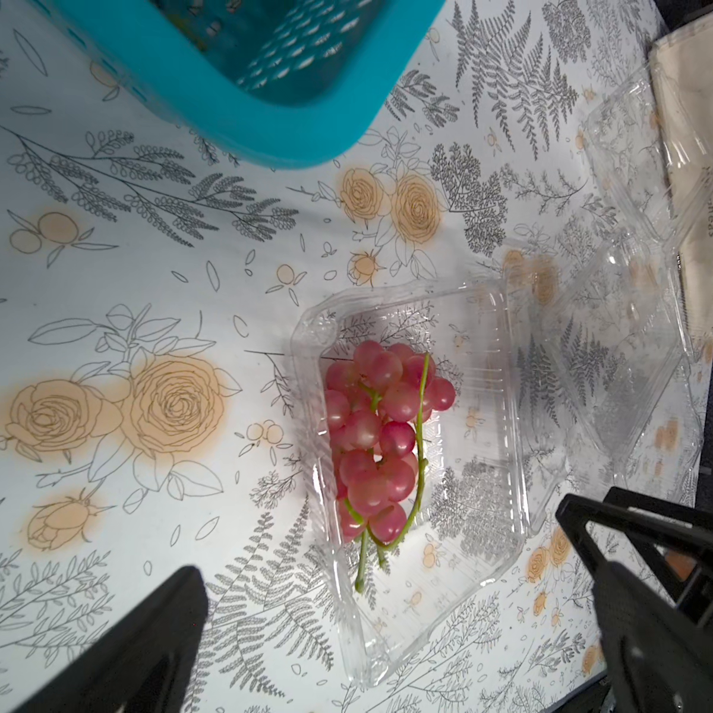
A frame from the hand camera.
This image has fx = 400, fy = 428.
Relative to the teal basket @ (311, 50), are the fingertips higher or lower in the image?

Lower

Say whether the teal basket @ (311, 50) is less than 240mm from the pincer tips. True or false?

True

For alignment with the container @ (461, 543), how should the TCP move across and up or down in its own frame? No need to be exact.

Right 51mm / down 167mm

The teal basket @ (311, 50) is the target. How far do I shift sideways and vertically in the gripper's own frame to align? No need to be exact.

Left 27mm / up 112mm

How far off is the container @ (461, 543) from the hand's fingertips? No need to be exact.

Around 229mm

